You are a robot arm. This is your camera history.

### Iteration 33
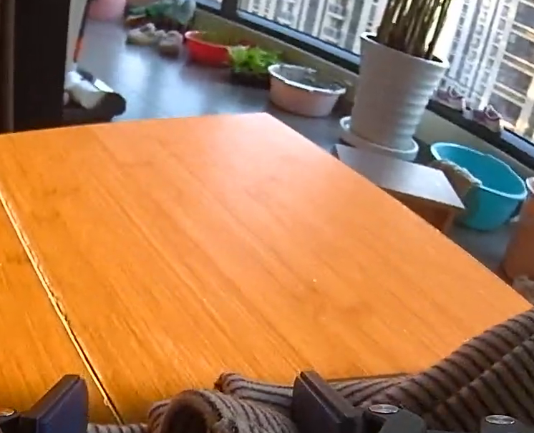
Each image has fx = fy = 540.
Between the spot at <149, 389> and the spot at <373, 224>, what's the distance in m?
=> 0.212 meters

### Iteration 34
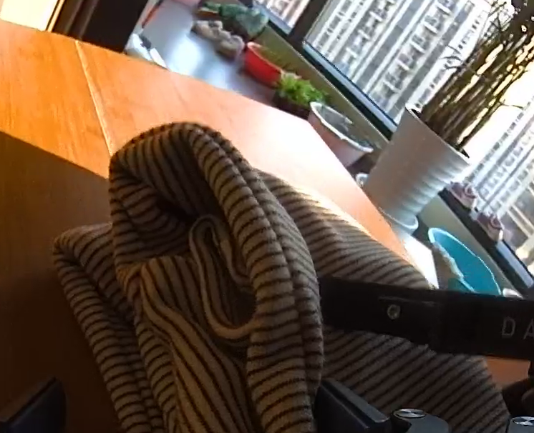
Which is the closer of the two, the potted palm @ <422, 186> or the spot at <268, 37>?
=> the potted palm @ <422, 186>
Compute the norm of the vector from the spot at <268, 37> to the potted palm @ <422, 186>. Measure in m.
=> 1.604 meters
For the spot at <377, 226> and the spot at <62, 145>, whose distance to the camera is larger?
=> the spot at <377, 226>
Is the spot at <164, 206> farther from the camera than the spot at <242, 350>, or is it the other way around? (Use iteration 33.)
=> the spot at <164, 206>
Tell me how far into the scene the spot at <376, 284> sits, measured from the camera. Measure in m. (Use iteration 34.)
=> 0.168 meters
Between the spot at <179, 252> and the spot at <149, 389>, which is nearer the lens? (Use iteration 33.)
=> the spot at <149, 389>
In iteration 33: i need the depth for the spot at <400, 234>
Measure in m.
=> 0.362 meters
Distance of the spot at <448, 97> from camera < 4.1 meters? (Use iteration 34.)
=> yes
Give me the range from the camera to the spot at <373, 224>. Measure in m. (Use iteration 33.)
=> 0.363 meters
